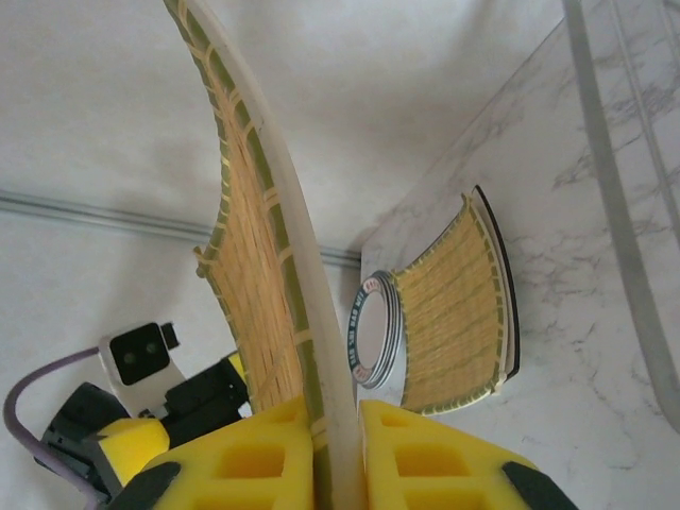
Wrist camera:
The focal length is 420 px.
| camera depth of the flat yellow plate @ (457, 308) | 0.49 m |
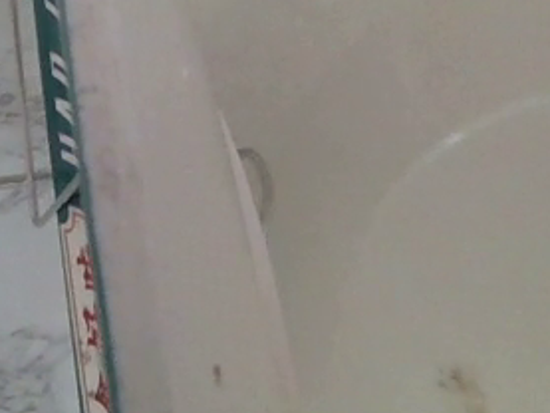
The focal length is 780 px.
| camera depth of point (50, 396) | 0.23 m |
